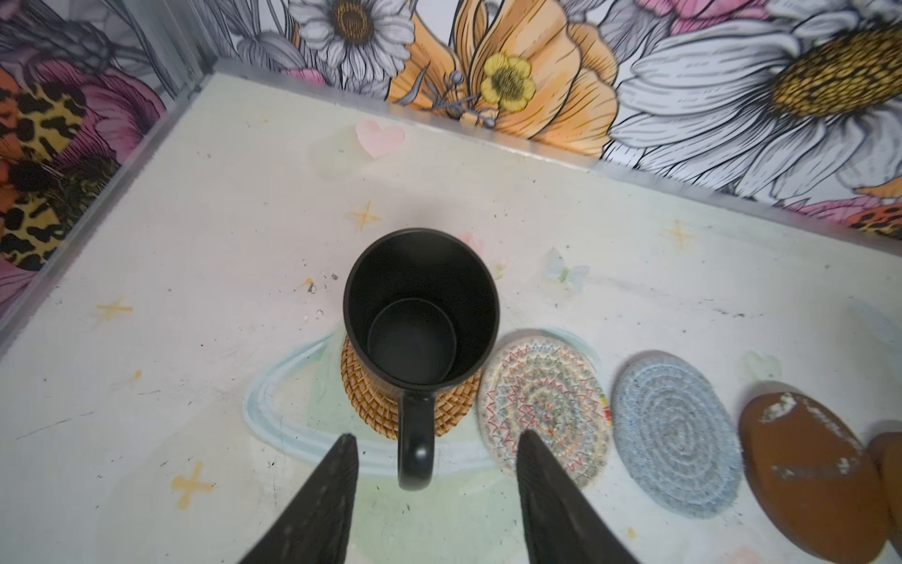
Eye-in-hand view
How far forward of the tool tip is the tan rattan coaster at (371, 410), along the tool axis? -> The tan rattan coaster at (371, 410): 0.101 meters.
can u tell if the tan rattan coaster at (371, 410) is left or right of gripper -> Left, that's it.
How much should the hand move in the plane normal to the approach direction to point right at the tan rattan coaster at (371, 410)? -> Move 0.047 meters to the left and 0.097 meters down.
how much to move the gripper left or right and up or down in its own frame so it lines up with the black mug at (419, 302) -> To center the black mug at (419, 302) on the tool axis, the gripper moves 0.013 meters to the left and 0.048 meters down.
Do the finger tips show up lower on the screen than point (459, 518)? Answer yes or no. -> No.
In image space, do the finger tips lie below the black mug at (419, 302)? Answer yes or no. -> Yes.
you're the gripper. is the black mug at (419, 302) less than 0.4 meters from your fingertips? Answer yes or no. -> Yes.
